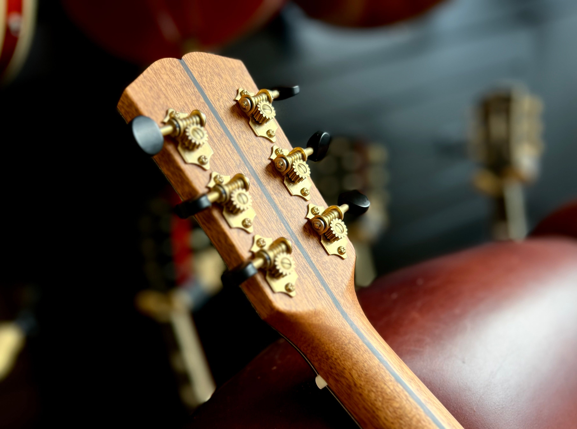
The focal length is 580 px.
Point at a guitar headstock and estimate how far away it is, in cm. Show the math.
Location: (249, 156)
Endpoints: (161, 59), (327, 308)
Span in the image = √((327 - 161)² + (308 - 59)²) = 299 px
Physical span ≈ 16.7 cm
Depth = focal length · physical span / span in the image = 580 · 16.7 / 299 = 32.4 cm
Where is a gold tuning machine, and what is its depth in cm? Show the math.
Location: (177, 130)
Endpoints: (128, 125), (208, 142)
Span in the image = √((208 - 128)² + (142 - 125)²) = 82 px
Physical span ≈ 4.1 cm
Depth = focal length · physical span / span in the image = 580 · 4.1 / 82 = 29.0 cm
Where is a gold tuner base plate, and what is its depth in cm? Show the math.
Location: (269, 278)
Endpoints: (254, 235), (290, 296)
Span in the image = √((290 - 254)² + (296 - 235)²) = 71 px
Physical span ≈ 3.8 cm
Depth = focal length · physical span / span in the image = 580 · 3.8 / 71 = 31.0 cm
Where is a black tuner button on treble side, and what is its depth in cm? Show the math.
Location: (146, 135)
Endpoints: (135, 117), (158, 152)
Span in the image = √((158 - 135)² + (152 - 117)²) = 42 px
Physical span ≈ 2.0 cm
Depth = focal length · physical span / span in the image = 580 · 2.0 / 42 = 27.6 cm
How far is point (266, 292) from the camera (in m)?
0.298
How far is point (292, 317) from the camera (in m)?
0.305
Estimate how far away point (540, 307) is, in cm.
38.7
